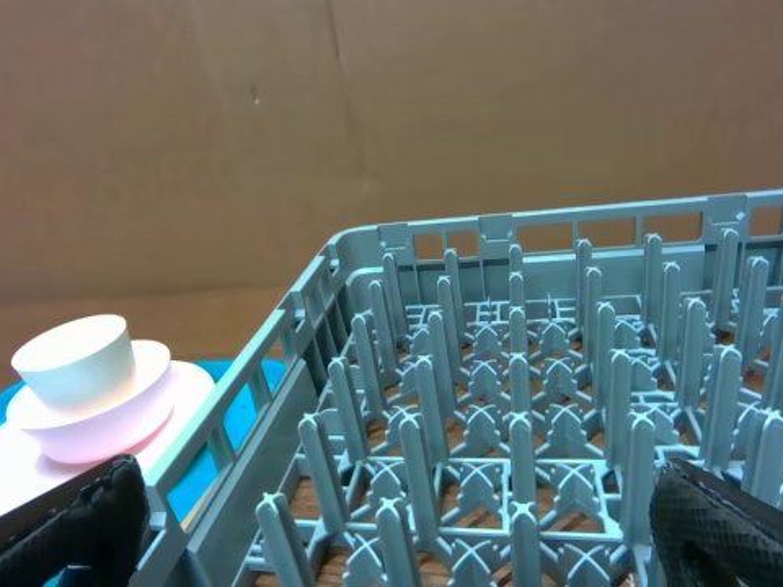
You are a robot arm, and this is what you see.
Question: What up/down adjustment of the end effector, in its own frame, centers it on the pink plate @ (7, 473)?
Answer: down by 207 millimetres

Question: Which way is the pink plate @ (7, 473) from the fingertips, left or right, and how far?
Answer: left by 284 millimetres

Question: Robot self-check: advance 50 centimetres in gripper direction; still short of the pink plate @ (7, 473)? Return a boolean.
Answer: false

